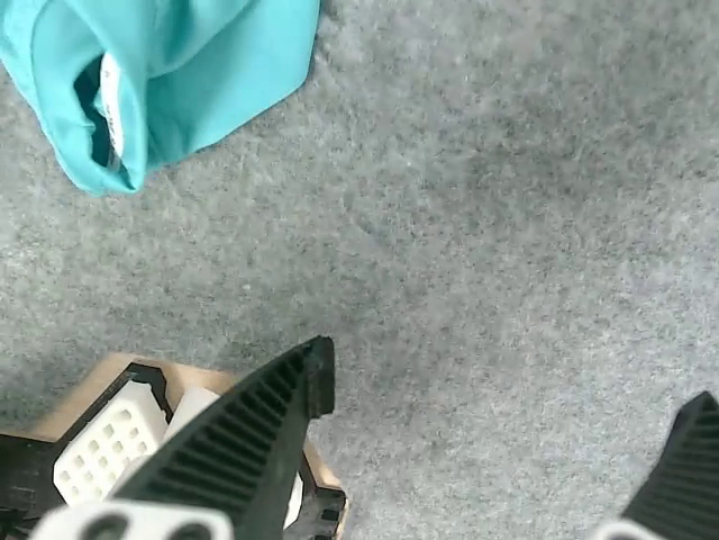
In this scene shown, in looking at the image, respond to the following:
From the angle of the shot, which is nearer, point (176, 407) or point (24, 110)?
point (24, 110)

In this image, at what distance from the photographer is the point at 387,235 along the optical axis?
0.21 meters

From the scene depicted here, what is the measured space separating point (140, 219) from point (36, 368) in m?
0.09

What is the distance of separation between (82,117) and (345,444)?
17.6 cm

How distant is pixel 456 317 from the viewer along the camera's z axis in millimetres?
227

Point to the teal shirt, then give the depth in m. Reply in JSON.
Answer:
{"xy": [192, 68], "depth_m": 0.184}

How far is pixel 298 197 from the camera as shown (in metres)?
0.20

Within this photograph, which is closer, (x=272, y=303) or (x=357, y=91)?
(x=357, y=91)

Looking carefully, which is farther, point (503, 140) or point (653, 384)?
point (653, 384)

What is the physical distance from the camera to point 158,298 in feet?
0.70

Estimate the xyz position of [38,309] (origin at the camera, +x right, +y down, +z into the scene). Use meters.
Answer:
(-0.139, 0.016, 0.213)

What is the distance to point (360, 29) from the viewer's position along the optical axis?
18.4cm

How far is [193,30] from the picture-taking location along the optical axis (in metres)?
0.18

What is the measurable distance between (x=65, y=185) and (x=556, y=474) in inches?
10.30

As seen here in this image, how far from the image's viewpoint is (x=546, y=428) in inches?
9.89

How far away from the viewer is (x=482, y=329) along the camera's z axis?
0.23 m

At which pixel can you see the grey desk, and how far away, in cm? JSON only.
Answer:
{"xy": [506, 169], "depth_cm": 20.5}

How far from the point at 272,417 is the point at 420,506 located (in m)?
0.19

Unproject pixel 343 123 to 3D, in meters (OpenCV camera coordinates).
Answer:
(-0.011, -0.057, 0.195)
